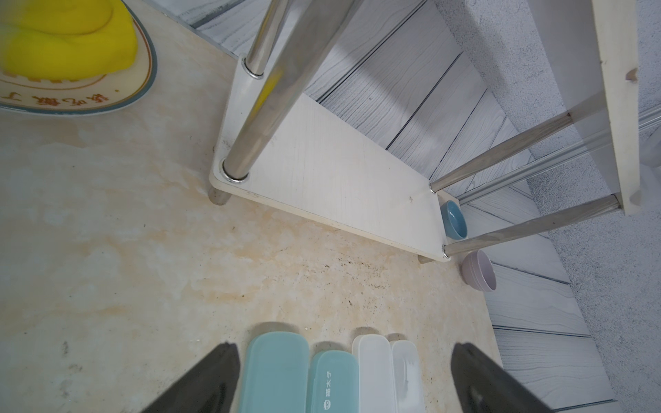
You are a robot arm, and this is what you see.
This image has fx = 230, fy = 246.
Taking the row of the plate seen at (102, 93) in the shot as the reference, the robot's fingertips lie below it.
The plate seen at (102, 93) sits 238 mm from the camera.
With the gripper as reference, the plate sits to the left.
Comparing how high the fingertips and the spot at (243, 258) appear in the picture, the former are lower.
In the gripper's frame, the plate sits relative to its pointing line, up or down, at 89 mm up.
